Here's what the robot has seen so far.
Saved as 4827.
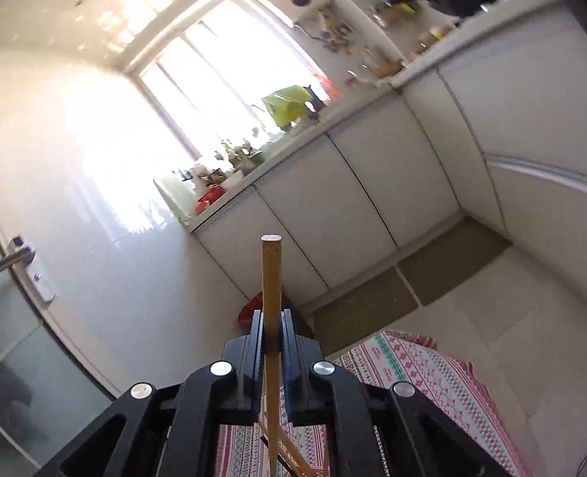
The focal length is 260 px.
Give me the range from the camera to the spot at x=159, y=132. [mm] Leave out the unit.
1487

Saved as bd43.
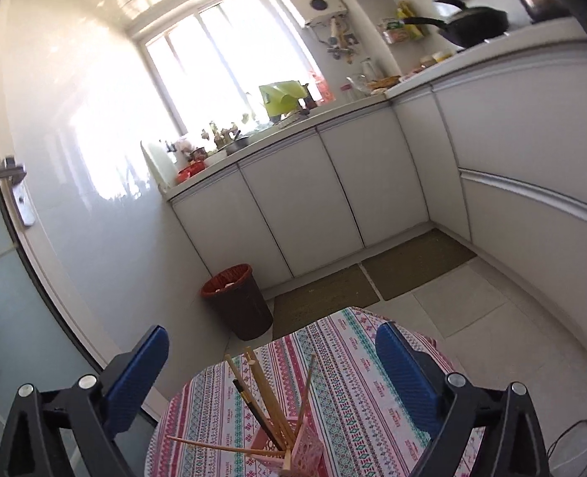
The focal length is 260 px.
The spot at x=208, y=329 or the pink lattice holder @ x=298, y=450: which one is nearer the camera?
pink lattice holder @ x=298, y=450

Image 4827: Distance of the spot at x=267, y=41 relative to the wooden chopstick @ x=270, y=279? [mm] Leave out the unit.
1958

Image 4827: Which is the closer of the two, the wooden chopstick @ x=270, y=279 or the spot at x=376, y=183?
wooden chopstick @ x=270, y=279

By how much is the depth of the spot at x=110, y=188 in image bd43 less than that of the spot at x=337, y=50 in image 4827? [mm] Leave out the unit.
569

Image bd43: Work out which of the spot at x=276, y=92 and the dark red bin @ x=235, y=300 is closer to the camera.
dark red bin @ x=235, y=300

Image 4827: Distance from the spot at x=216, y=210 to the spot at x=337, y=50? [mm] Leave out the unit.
1289

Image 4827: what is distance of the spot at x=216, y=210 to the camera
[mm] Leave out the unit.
1173

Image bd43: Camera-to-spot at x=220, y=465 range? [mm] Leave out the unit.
324

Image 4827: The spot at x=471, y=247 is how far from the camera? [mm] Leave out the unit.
948

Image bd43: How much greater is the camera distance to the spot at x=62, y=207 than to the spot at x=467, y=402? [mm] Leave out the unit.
463

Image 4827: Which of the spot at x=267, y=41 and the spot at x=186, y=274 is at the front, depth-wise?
spot at x=186, y=274

